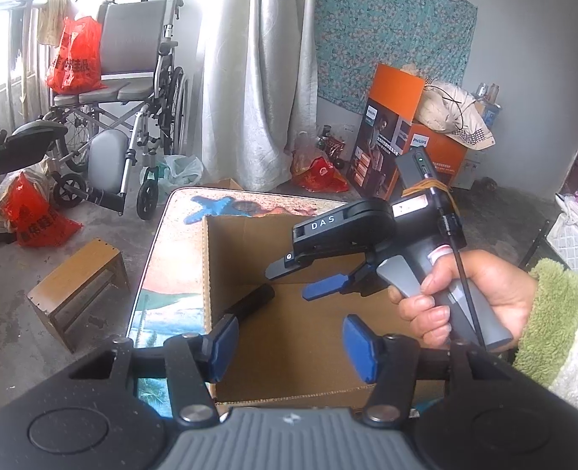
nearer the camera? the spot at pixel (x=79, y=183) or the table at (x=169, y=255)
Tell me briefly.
The table at (x=169, y=255).
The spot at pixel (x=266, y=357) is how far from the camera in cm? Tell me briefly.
Close to 33.5 centimetres.
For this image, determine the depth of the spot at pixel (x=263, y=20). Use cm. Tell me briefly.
It's about 96.1 centimetres away.
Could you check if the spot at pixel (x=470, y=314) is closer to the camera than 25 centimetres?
Yes.
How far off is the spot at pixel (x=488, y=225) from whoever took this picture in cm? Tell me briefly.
Maybe 181.9 centimetres.
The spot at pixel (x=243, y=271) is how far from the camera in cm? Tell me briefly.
Maybe 40.2 centimetres.
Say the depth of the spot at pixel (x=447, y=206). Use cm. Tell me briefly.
The spot at pixel (x=447, y=206) sits about 22.4 centimetres away.
